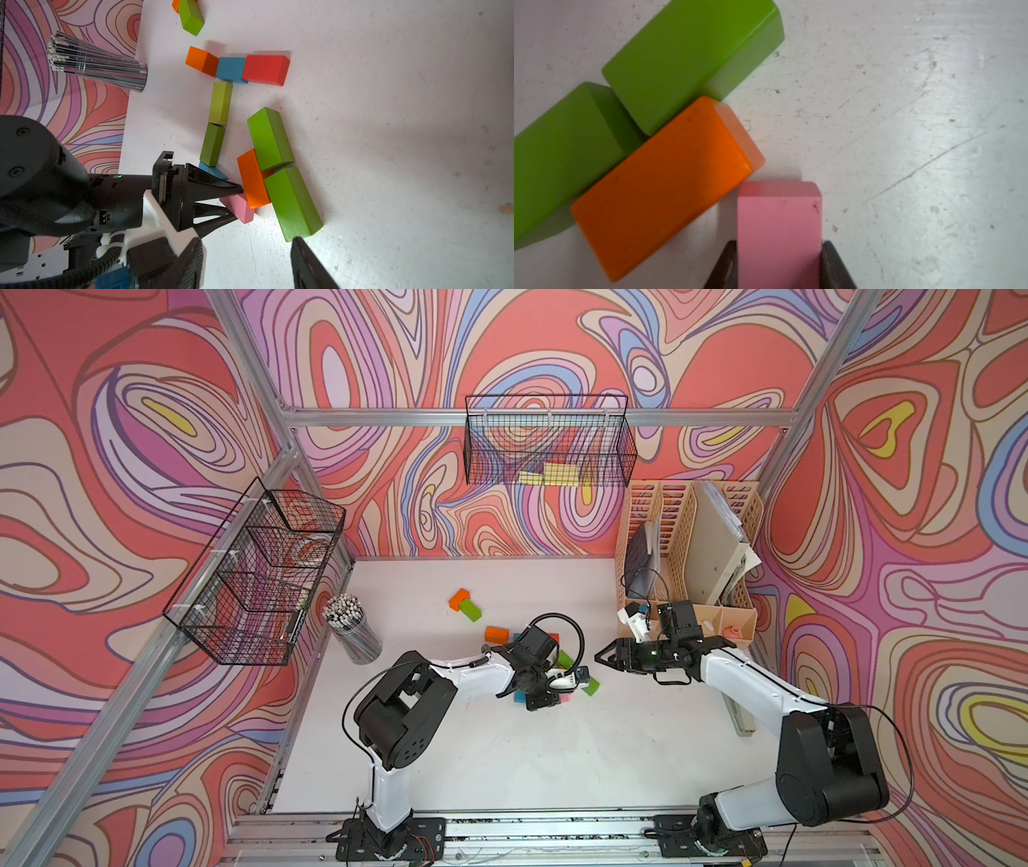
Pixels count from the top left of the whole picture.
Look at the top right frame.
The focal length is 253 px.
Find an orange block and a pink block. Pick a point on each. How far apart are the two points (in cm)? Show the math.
Orange block: at (664, 188), depth ≈ 8.3 cm
Pink block: at (778, 262), depth ≈ 8.4 cm
Difference in the image plane ≈ 4.4 cm
Depth difference = 8.4 - 8.3 = 0.1 cm
Total distance = √(difference in the image plane² + depth difference²) = √(4.4² + 0.1²) = 4.4 cm
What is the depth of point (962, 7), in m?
0.10
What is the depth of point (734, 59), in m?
0.09
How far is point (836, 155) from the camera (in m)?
0.11
